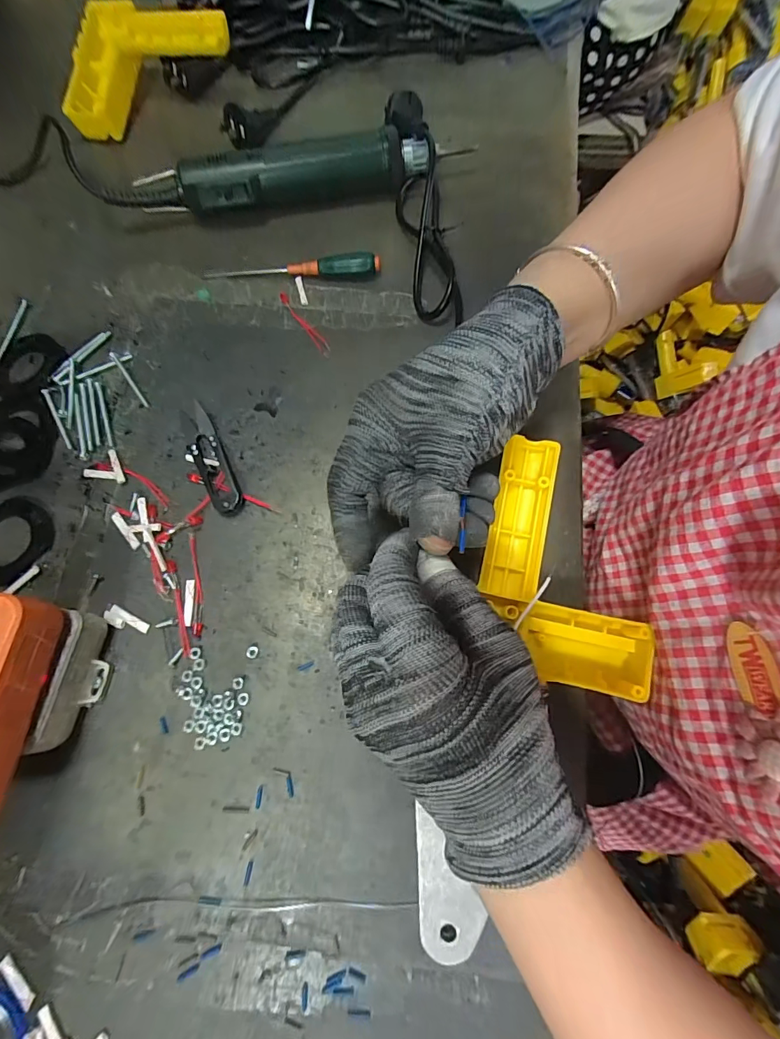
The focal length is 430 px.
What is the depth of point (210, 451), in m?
0.298
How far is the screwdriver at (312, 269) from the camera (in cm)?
35.5
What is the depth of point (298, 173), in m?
0.344
